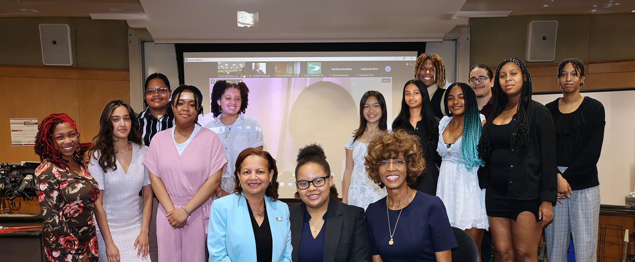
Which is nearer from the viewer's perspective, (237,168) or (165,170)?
(237,168)

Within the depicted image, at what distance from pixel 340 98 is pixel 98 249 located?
3210 mm

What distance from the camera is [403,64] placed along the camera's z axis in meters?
4.76

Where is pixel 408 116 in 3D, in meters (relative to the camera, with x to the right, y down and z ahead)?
(0.71, -0.11, 2.88)

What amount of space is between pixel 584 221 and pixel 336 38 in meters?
3.16

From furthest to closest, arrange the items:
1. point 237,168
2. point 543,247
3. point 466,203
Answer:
point 543,247 → point 466,203 → point 237,168

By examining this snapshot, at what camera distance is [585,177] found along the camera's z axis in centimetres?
257

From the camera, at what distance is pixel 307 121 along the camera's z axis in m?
4.84

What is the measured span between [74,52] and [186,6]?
86.5 inches

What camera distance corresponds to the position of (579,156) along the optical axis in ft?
8.34

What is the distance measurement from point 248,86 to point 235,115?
1438 millimetres

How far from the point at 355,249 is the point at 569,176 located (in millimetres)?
1758

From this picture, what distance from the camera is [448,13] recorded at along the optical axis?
165 inches

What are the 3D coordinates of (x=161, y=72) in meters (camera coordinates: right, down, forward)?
(-2.05, -0.78, 4.86)

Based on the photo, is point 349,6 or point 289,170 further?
point 289,170

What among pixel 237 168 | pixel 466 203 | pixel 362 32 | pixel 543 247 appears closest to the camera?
pixel 237 168

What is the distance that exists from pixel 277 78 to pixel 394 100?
1.54m

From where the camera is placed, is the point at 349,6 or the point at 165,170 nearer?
the point at 165,170

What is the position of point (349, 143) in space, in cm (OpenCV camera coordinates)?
(26, 10, 305)

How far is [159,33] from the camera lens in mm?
4469

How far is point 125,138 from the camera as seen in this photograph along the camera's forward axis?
2512 mm

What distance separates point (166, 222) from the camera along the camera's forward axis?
2.42m

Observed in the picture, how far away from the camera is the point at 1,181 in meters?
3.44
